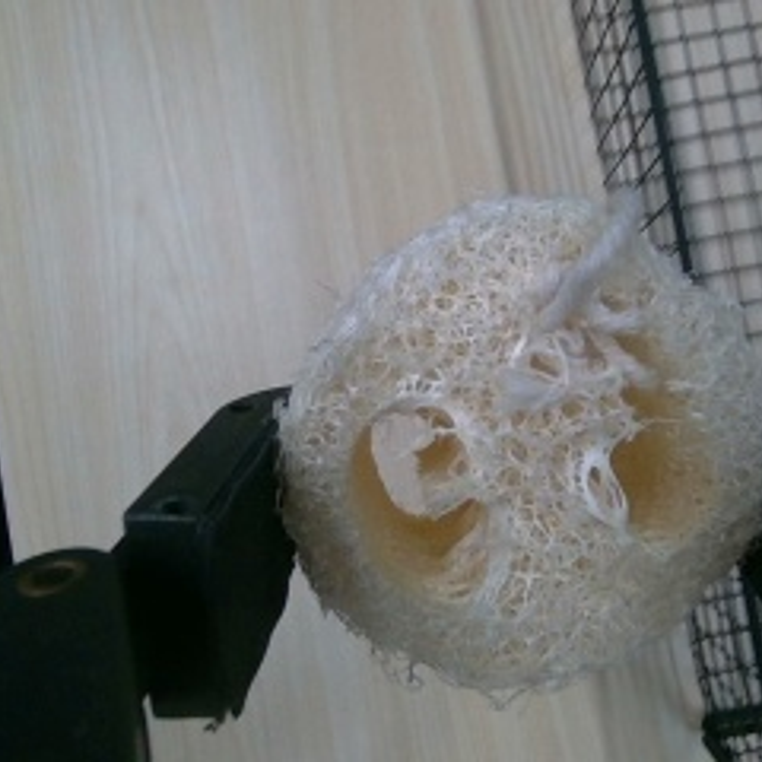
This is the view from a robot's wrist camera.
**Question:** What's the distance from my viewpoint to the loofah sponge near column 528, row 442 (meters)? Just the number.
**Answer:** 0.069

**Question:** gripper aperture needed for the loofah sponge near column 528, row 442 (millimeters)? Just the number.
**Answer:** 52

